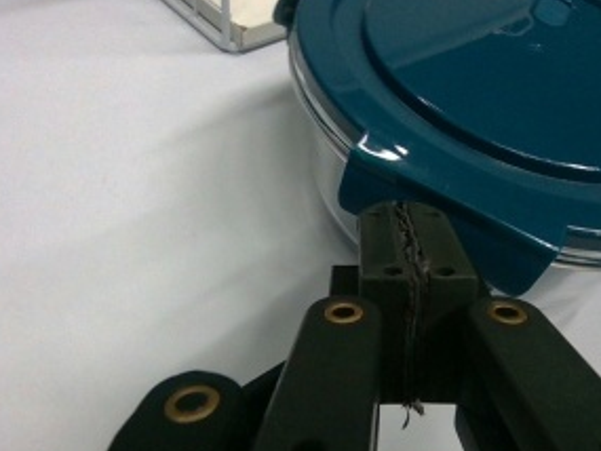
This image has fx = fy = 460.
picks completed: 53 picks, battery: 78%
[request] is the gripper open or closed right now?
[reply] it's closed, with its two fingers pressed together.
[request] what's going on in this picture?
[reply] a dark gripper with brass-colored rings at its joints is right by the edge of a clear round container with a teal lid, on a white surface.
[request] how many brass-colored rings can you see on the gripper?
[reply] there are three of them.
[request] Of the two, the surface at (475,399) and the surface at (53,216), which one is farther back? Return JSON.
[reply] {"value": "surface at (53,216)"}
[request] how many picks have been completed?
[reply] 53 picks
